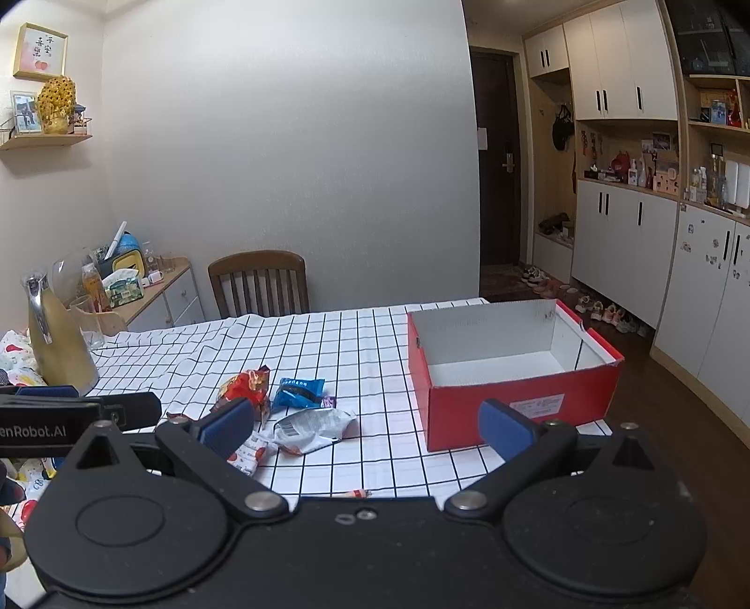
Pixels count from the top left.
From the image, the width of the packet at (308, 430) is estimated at six centimetres.
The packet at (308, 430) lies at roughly forty-five centimetres from the camera.
